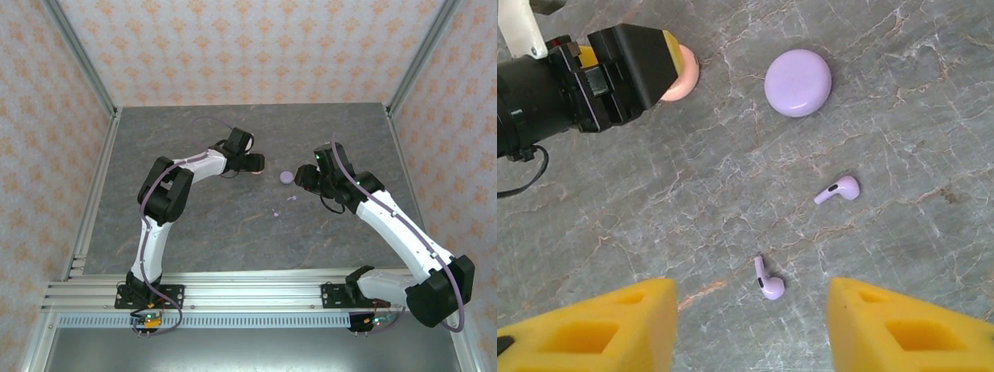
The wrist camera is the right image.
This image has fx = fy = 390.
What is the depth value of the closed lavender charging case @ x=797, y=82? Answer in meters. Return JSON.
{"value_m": 0.273}
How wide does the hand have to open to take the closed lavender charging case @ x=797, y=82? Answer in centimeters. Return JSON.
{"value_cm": 4.9}
